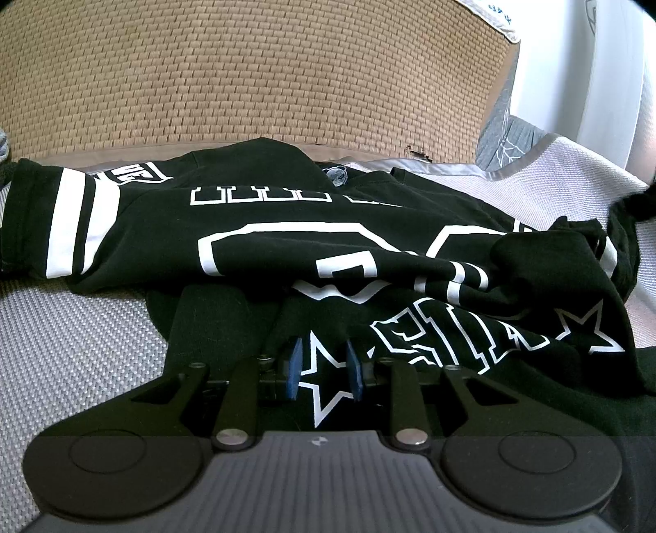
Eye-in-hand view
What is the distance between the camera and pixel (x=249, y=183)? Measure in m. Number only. 0.252
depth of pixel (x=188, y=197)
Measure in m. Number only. 0.193
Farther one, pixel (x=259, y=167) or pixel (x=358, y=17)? pixel (x=358, y=17)
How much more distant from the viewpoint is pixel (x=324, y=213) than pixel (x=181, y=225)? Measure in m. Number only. 0.034
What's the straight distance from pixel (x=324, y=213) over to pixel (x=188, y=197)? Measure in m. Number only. 0.096
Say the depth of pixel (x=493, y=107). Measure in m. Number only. 0.479
